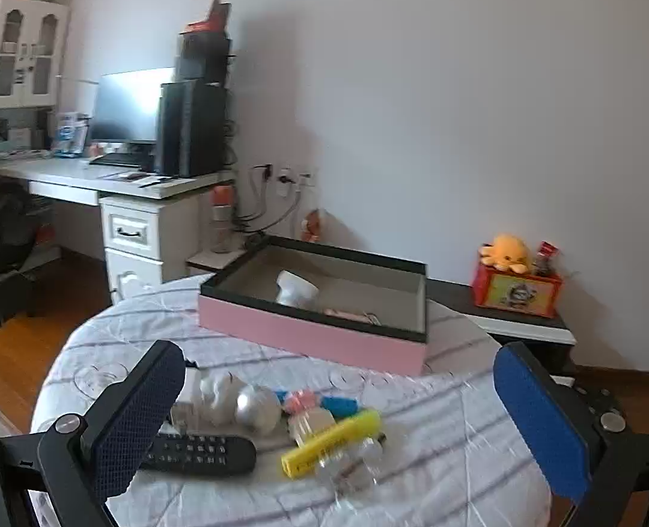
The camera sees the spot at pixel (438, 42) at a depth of 121 cm.
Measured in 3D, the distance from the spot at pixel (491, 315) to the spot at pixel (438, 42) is 106 cm.
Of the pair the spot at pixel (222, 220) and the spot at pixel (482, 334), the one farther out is the spot at pixel (222, 220).
